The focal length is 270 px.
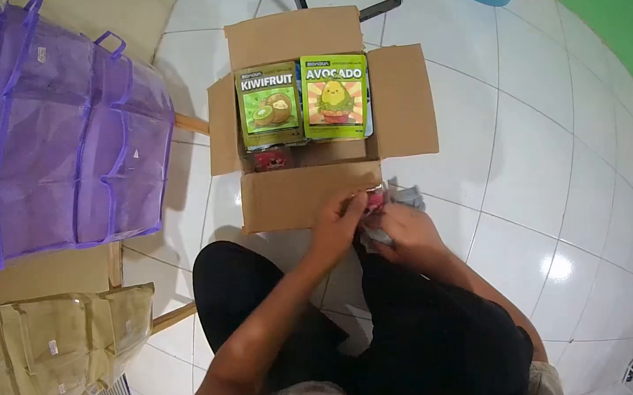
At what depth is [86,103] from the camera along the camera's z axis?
24.1cm

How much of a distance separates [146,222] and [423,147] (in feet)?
1.555

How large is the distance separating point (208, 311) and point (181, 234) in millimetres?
239

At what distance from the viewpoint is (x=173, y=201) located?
0.582 m

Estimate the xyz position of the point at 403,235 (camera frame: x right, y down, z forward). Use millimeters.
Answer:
(117, 49, 348)

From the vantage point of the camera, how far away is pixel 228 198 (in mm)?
570

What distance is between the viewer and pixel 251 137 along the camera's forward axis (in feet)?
1.558

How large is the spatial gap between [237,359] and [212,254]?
207 mm

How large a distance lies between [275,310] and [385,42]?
675 millimetres

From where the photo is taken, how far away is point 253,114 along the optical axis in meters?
0.467

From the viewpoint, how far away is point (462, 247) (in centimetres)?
54.2

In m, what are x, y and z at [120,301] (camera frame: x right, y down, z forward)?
(-0.305, 0.157, 0.320)

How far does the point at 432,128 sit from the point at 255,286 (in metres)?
0.400

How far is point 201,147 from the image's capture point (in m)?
0.566

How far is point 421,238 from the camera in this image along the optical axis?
1.139ft

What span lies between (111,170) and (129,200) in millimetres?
81

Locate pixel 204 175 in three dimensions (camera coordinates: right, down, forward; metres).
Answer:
(-0.248, -0.052, 0.571)

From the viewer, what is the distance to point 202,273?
0.445 metres
